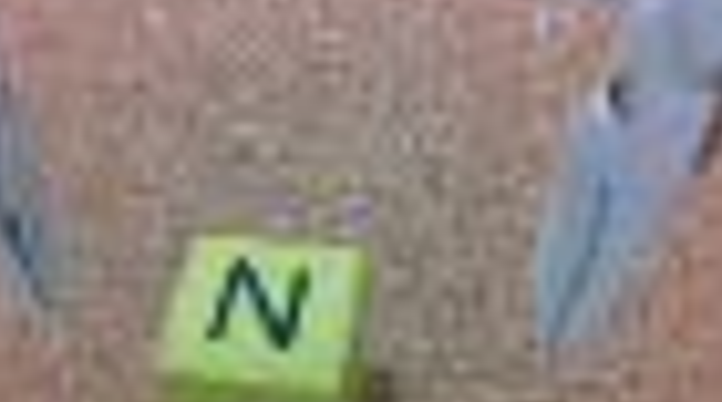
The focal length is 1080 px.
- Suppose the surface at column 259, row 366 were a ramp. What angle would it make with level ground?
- 3 deg
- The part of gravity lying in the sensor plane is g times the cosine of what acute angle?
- 43 deg
